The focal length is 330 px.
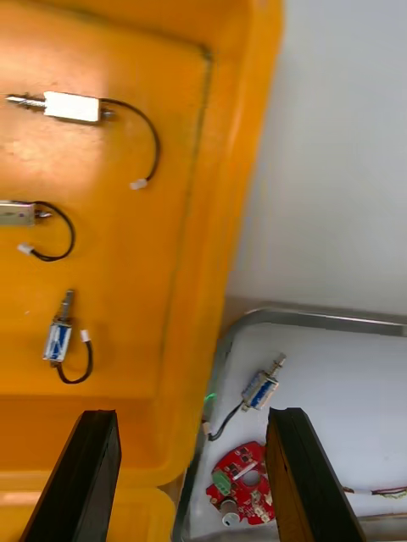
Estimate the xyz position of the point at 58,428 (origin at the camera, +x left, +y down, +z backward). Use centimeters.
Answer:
(9.9, 12.0, -23.9)

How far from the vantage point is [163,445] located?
0.756ft

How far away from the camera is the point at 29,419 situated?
242mm

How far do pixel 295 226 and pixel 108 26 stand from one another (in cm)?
18.6

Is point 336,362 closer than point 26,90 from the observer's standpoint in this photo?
No

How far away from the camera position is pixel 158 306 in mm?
258

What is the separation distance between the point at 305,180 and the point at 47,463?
0.265 metres

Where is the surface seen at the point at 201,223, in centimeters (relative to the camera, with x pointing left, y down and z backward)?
(-0.4, -2.3, -20.2)

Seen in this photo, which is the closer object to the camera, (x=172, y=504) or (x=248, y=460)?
(x=172, y=504)

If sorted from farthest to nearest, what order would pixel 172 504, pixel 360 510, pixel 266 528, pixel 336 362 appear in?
1. pixel 360 510
2. pixel 266 528
3. pixel 336 362
4. pixel 172 504

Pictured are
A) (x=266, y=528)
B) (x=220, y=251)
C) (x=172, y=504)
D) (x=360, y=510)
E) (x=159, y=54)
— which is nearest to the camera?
(x=220, y=251)

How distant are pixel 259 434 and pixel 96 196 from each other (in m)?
0.255

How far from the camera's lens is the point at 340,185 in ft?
0.851

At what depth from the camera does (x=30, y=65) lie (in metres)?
0.200

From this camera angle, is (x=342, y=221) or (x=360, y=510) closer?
(x=342, y=221)

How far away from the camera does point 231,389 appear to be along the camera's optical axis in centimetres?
28.9

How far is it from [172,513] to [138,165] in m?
0.247

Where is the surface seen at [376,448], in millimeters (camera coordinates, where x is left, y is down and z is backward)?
(-188, 194, -343)

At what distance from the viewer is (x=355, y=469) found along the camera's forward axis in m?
0.345

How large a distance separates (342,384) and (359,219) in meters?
0.155

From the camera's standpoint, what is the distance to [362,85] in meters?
0.241

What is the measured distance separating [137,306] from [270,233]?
0.118 metres

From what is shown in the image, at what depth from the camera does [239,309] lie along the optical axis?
0.274 meters
